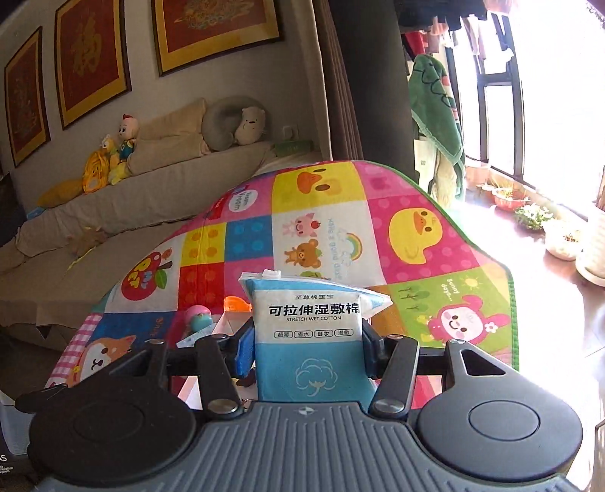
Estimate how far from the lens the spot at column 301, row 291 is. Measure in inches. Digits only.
4.9
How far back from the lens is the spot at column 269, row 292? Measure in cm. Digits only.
12.4
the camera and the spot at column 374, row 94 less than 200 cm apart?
Yes.
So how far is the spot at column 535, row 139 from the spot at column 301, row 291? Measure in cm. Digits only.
273.0
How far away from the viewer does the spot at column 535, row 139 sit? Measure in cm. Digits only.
167.5
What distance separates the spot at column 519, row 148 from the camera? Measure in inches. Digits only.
74.6
